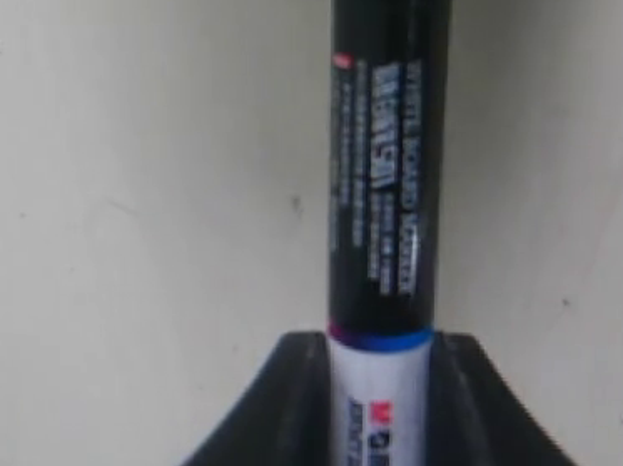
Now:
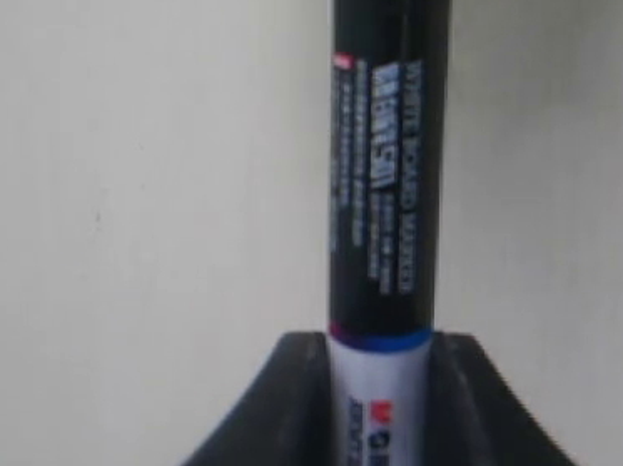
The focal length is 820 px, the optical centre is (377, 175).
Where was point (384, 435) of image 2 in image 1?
moved
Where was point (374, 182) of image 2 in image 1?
moved
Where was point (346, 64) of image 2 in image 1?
moved
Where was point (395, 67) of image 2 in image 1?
moved
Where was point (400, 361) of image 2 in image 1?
moved
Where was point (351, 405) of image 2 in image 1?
moved
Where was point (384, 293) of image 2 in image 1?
moved
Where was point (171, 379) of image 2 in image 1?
out of view
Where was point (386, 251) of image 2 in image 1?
moved
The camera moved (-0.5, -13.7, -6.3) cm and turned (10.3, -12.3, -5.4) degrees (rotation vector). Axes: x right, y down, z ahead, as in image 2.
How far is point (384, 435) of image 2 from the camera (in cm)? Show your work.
In image 1: it moved, so can't triangulate
Depth ≈ 10.3 cm
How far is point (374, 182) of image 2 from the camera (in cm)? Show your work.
In image 1: it moved, so can't triangulate
Depth ≈ 9.4 cm
